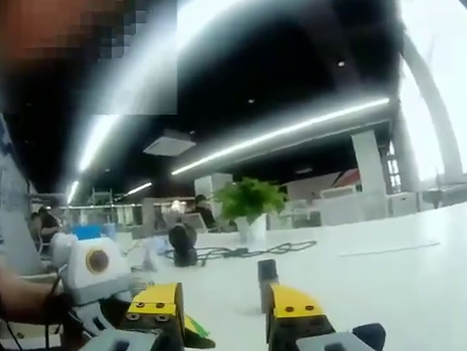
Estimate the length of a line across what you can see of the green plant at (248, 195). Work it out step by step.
True size ≈ 19.2 cm
Endpoints: (242, 179), (258, 217)
Apparent size = √((258 - 242)² + (217 - 179)²) = 41 px
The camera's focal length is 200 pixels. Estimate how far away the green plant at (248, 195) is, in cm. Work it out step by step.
Depth = focal length · true size / apparent size = 200 · 19.2 / 41 = 93.7 cm
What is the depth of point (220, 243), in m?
1.034
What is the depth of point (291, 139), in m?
4.529
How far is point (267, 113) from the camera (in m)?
3.487
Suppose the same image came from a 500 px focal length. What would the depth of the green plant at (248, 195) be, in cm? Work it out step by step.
Depth = focal length · true size / apparent size = 500 · 19.2 / 41 = 234.1 cm
